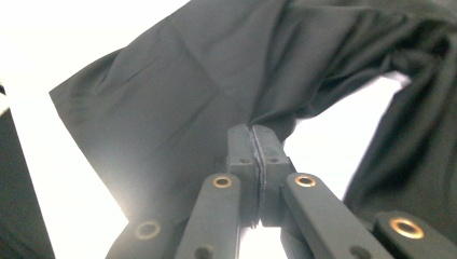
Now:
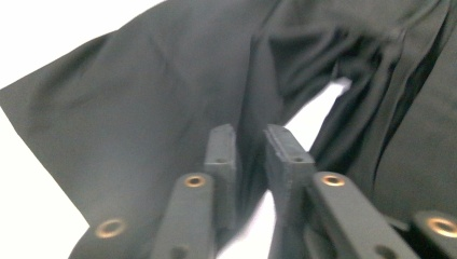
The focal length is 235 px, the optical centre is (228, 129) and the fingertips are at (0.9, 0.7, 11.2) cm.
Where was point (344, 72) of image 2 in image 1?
[398, 64]
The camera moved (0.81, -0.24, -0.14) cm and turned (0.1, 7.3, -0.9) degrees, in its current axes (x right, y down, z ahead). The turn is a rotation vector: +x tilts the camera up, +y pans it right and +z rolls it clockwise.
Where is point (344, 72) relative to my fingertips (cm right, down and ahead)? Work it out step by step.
Match in image 1: (398, 64)
Lens distortion: small
Without the rotation = (398, 64) rotated by (-0.1, -7.3, 0.9) degrees = (357, 72)
Shift in x = 357 - 344 = 13 px
Pixels from centre = 357 - 228 = 129 px
Depth = (focal length * move right - pixels from centre * move ahead) / shift = (235 * 0.81 - 129 * (-0.14)) / 13 = (190.35 - (-18.06)) / 13 = 208.41 / 13 = 16.0 cm
Right of the camera = (x - centre x) * depth / focal length = (344 - 228) * 16.0 / 235 = 7.9 cm
Down from the camera = (y - centre y) * depth / focal length = (72 - 129) * 16.0 / 235 = -3.9 cm
Offset = (right, down, depth) - fingertips = (7.9, -3.9, 16.0) - (0.9, 0.7, 11.2) = (7.0, -4.6, 4.8) cm
Would closing now pinch that exact spot? no
